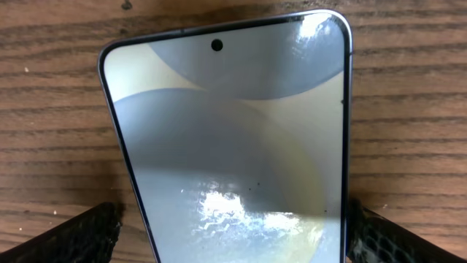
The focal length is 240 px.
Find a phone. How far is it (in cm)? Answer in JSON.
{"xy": [228, 92], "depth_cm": 7.1}
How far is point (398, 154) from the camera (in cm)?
8.6
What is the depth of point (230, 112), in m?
0.07
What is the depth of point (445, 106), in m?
0.08
